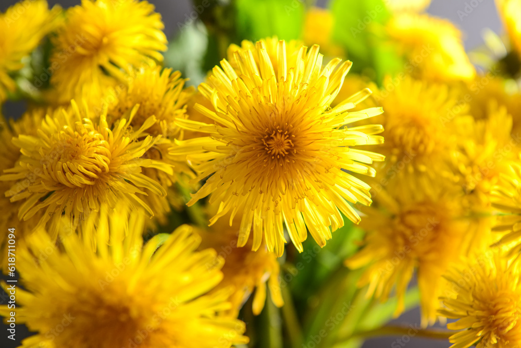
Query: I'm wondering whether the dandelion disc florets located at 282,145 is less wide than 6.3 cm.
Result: Yes
